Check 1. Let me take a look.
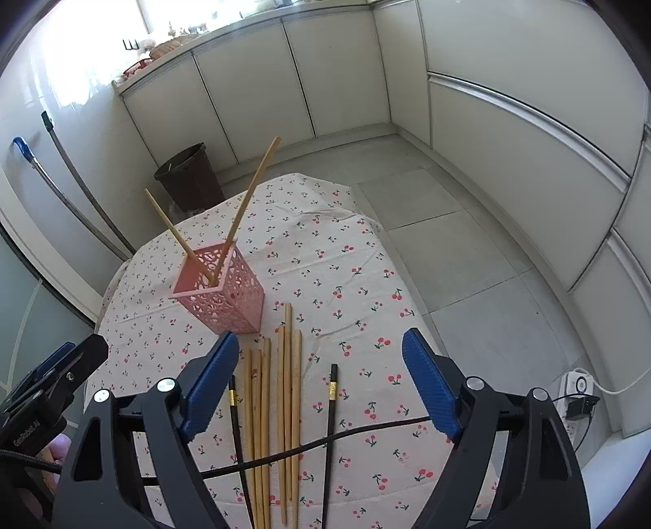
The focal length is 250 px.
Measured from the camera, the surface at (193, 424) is 6.0 centimetres away.
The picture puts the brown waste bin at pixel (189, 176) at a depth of 86.2 centimetres.
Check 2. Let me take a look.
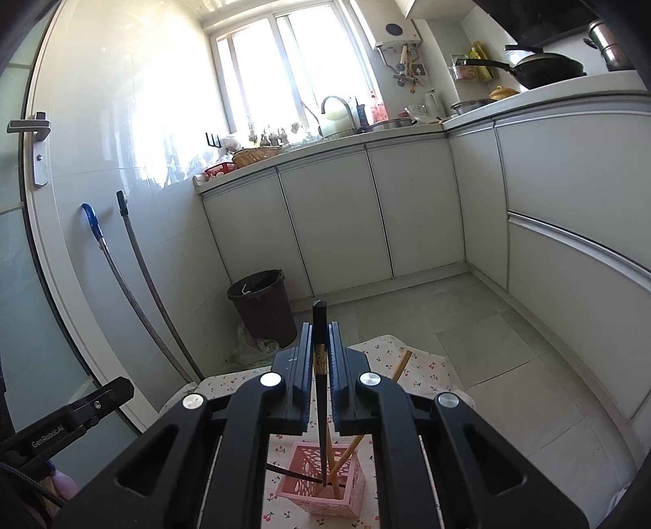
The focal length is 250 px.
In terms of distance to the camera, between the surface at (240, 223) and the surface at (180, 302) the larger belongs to the surface at (240, 223).
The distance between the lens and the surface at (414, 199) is 106.4 centimetres.
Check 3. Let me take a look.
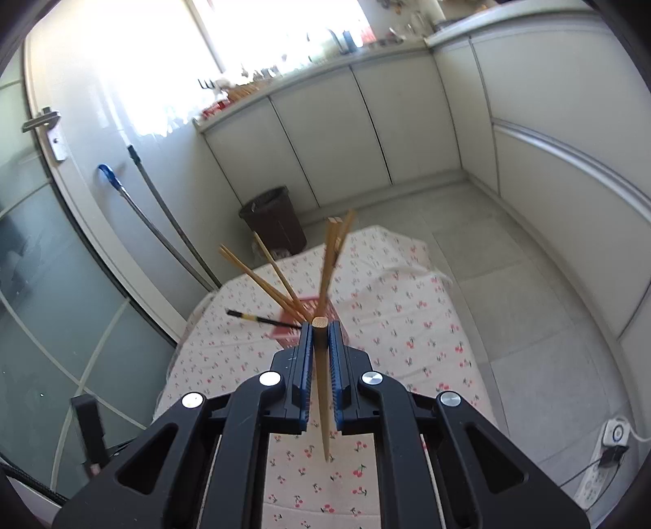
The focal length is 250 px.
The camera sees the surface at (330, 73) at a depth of 87.9 centimetres.
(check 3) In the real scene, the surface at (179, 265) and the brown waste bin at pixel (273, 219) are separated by 45.7 centimetres, point to point.
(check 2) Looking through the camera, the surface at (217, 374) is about 90.3 centimetres away.
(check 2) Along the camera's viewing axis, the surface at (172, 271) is 81.7 centimetres out.
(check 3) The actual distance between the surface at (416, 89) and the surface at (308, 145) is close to 60.3 centimetres.
